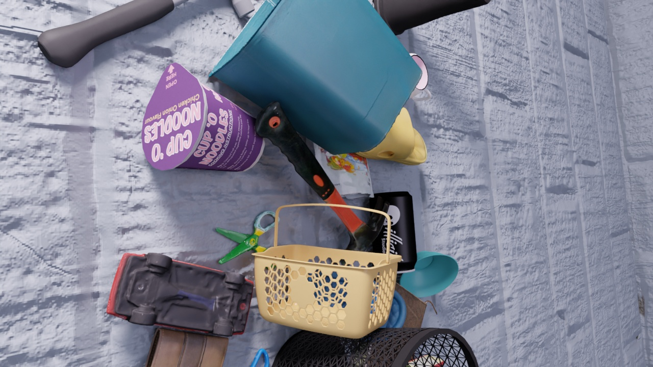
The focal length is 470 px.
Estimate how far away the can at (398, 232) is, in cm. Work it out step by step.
Edge pixels: (392, 192), (398, 273)
Actual size across the line of sight ≈ 15.2 cm
Size in the image = √((398 - 392)² + (273 - 192)²) = 81 px
Depth = focal length · actual size / size in the image = 470 · 15.2 / 81 = 88.2 cm
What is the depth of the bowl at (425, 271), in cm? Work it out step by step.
Edge pixels: (445, 254), (415, 296)
Actual size across the line of sight ≈ 10.2 cm
Size in the image = √((445 - 415)² + (296 - 254)²) = 52 px
Depth = focal length · actual size / size in the image = 470 · 10.2 / 52 = 92.2 cm
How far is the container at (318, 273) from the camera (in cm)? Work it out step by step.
Edge pixels: (253, 260), (401, 259)
Actual size across the line of sight ≈ 20.6 cm
Size in the image = √((401 - 253)² + (260 - 259)²) = 148 px
Depth = focal length · actual size / size in the image = 470 · 20.6 / 148 = 65.4 cm
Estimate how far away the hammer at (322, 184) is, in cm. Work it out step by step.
Edge pixels: (271, 103), (376, 238)
Actual size across the line of sight ≈ 25.8 cm
Size in the image = √((376 - 271)² + (238 - 103)²) = 171 px
Depth = focal length · actual size / size in the image = 470 · 25.8 / 171 = 70.9 cm
